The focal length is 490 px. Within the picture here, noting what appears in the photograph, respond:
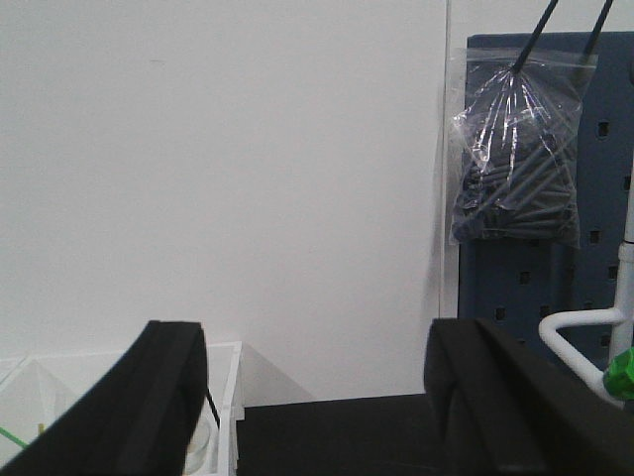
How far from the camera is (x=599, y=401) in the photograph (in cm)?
8.0

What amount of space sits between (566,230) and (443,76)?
10.64 inches

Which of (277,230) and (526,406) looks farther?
(277,230)

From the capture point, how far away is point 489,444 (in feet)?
0.241

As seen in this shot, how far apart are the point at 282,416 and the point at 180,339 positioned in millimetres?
708

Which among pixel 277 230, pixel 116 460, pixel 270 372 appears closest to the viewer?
pixel 116 460

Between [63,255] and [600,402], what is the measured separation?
2.463ft

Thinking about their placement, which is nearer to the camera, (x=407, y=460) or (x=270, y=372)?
(x=407, y=460)

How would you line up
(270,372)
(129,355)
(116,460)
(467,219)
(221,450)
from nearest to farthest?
(116,460)
(129,355)
(221,450)
(467,219)
(270,372)

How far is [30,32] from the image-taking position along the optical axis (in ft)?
2.109

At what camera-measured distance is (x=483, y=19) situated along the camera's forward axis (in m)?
0.677

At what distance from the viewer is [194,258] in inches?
28.56

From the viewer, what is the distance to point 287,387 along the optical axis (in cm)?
78.2

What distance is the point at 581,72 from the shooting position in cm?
66.2

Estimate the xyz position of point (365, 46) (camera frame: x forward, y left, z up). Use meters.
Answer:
(0.681, -0.068, 0.245)

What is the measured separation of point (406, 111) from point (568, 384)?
0.655 meters

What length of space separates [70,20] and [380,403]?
2.324ft

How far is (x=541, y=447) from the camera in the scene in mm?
75

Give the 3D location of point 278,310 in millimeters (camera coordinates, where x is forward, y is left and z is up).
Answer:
(754, 57, -137)

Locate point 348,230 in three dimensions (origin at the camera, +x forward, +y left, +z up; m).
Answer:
(0.736, -0.049, -0.012)

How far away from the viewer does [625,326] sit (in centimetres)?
61.5

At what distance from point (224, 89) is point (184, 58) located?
6.5 cm

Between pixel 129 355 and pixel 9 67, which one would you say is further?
pixel 9 67
